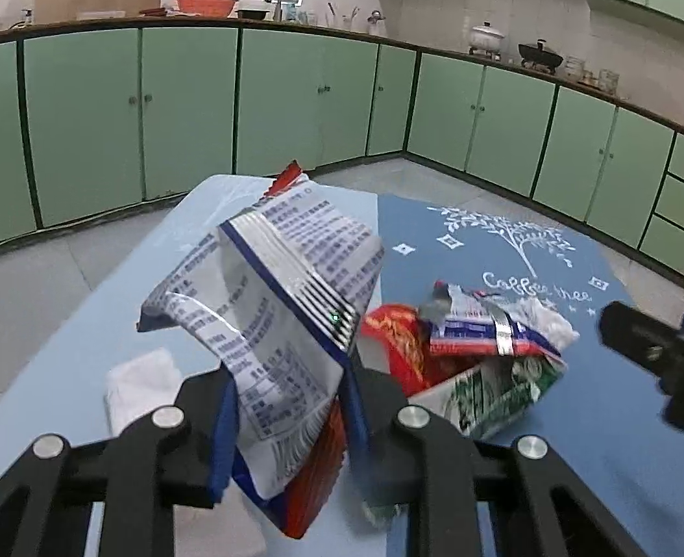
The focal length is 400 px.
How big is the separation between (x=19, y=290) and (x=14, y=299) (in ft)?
0.156

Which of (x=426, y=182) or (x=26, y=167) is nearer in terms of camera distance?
(x=26, y=167)

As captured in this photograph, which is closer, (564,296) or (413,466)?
(413,466)

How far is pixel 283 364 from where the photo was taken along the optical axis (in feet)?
0.313

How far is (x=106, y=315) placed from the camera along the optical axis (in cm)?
25.1

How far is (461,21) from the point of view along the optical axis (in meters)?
2.443

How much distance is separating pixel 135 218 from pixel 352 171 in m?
1.251

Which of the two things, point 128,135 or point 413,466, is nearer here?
point 413,466

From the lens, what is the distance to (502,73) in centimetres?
196.5

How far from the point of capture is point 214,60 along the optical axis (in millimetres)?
1335

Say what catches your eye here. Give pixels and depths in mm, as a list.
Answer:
- tabletop [41, 405]: 174 mm
- white-blue snack bag [281, 314]: 98 mm

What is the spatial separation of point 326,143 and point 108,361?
1.959 m

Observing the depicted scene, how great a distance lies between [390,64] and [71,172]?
1.844 metres

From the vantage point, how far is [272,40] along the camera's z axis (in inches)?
57.88

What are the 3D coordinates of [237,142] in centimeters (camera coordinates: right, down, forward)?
(-44.5, -58.8, 161.7)

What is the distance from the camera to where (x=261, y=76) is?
60.17 inches

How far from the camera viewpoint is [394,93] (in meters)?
2.275

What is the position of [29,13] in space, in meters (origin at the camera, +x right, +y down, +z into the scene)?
(-1.153, -0.993, 0.897)
